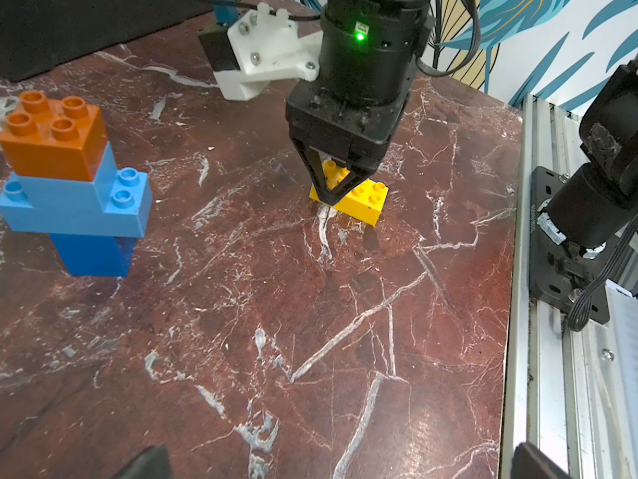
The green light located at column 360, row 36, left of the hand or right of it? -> right
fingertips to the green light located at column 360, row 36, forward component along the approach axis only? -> 15.7 centimeters
